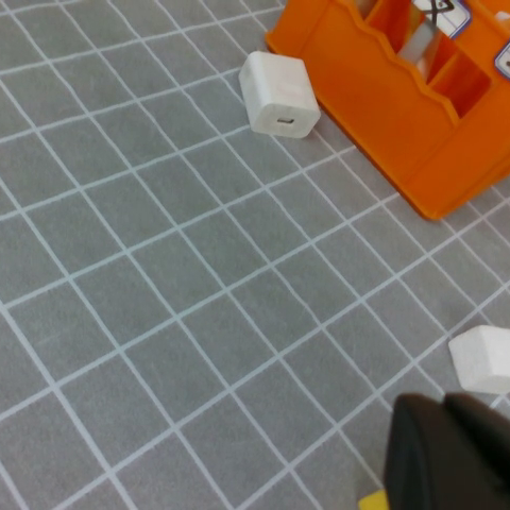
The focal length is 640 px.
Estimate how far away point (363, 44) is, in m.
0.458
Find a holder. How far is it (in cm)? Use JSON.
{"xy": [396, 96], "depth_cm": 45.6}
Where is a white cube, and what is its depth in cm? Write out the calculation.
Position in the image: (491, 358)
Edges: (486, 325), (486, 393)
Size in the image = 393 - 325 = 68 px
Physical size ≈ 4.2 cm
Distance = focal length × physical size / size in the image = 640 × 4.2 / 68 = 39.5 cm
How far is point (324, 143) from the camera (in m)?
0.481
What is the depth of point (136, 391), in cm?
32.3
